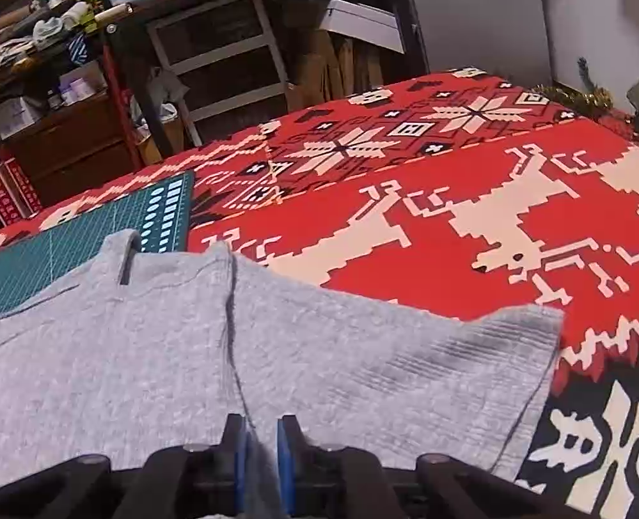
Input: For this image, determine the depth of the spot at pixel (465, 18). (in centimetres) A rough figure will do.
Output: Roughly 142 cm.
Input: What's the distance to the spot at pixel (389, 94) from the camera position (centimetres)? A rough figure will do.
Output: Roughly 50 cm from the viewpoint.
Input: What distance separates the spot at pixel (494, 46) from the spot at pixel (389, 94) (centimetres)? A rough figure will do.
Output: 127 cm
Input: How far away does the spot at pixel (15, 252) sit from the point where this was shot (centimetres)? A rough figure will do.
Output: It's roughly 42 cm from the lens.
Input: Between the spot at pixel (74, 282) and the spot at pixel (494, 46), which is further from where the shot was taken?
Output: the spot at pixel (494, 46)
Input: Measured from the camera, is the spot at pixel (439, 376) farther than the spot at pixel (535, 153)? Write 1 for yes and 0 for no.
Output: 0
